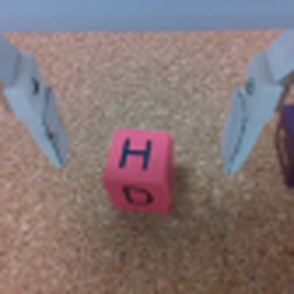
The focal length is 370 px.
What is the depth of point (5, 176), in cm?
25.8
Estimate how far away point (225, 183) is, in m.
0.236
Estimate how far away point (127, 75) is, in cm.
30.4
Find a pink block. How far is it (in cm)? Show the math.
Pixel: (141, 173)
Endpoints: (106, 171), (173, 171)
Apparent span = 173 - 106 = 67 px
True span ~ 3.7 cm
Distance from the camera = focal length * true span / apparent span = 370 * 3.7 / 67 = 20.4 cm
